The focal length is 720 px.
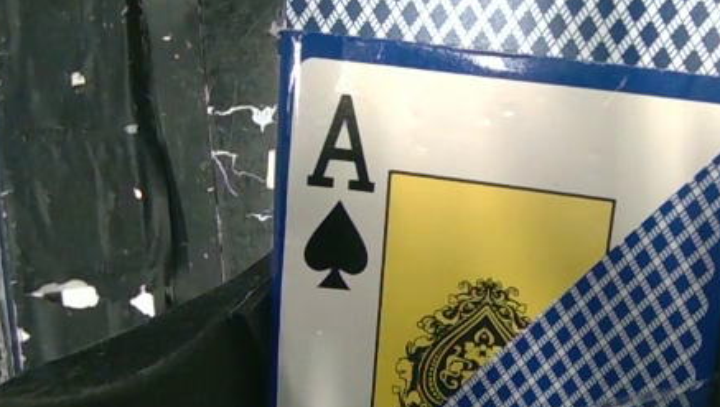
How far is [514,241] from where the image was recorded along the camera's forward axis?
0.095 m

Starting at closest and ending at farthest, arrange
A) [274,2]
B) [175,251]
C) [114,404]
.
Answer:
[114,404], [274,2], [175,251]

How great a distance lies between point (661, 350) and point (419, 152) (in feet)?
0.138

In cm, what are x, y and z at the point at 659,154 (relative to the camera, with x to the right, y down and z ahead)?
(3.9, -0.6, 8.7)

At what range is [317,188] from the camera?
3.98 inches

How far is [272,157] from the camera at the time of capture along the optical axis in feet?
0.976

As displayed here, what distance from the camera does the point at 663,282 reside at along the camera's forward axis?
0.090 m

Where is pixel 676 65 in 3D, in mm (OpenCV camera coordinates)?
(40, -17, 84)

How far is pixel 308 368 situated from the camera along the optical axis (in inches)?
4.19

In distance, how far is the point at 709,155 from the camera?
8.5 centimetres

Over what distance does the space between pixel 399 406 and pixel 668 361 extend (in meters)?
0.038

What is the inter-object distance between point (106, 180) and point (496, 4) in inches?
10.32

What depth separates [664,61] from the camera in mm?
85

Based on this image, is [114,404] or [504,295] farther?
[504,295]

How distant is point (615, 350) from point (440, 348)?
24 millimetres

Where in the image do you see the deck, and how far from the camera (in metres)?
(457,241), 0.097 metres

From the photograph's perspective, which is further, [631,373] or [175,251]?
[175,251]

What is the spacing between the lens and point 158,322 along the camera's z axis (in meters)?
0.102
